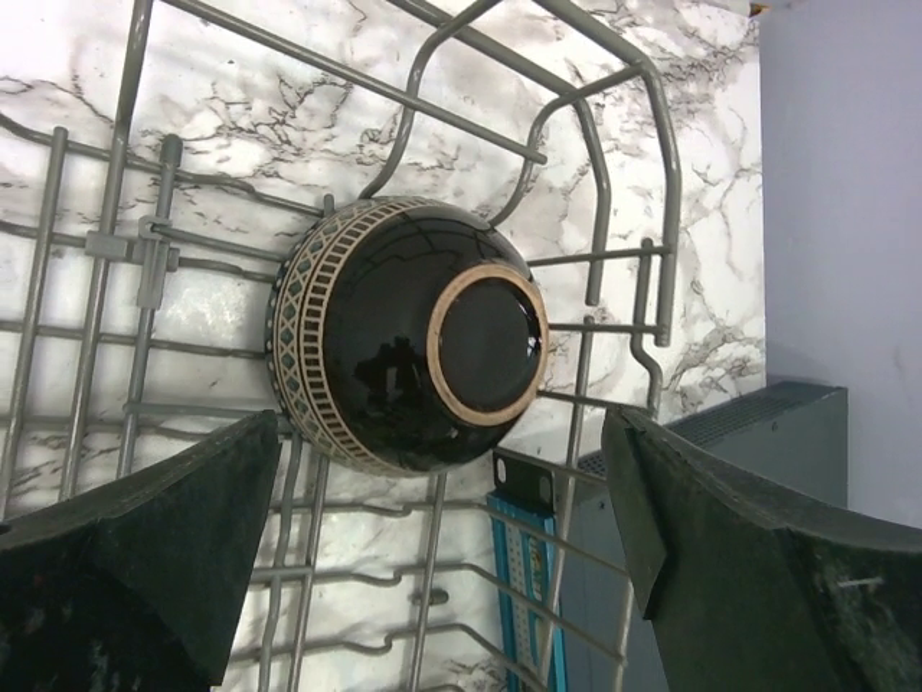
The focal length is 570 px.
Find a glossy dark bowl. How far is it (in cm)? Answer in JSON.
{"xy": [408, 320], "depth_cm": 17.6}
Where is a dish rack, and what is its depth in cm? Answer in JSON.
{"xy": [159, 244], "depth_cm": 18.4}
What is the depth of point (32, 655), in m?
0.07
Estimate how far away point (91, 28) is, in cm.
17.9
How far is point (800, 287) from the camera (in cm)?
43.2
